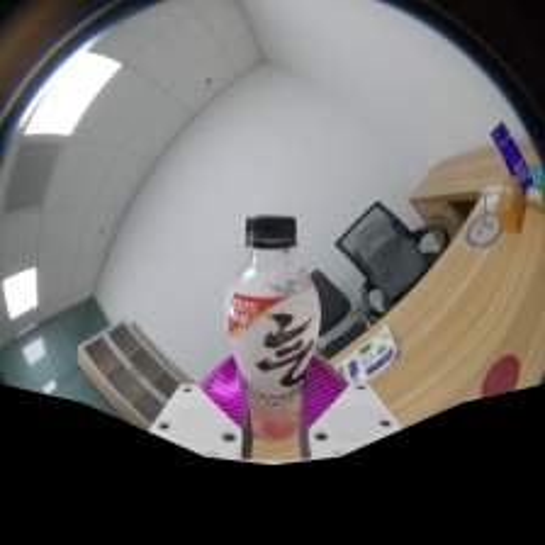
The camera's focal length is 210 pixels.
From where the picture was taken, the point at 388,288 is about 102 cm away.
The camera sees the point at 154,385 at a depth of 175 cm.
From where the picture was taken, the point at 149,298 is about 201 cm away.
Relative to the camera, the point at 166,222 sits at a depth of 179 cm.
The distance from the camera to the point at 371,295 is 160 cm.
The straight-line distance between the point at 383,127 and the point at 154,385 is 327 cm.
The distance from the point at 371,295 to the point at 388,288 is 62 cm.
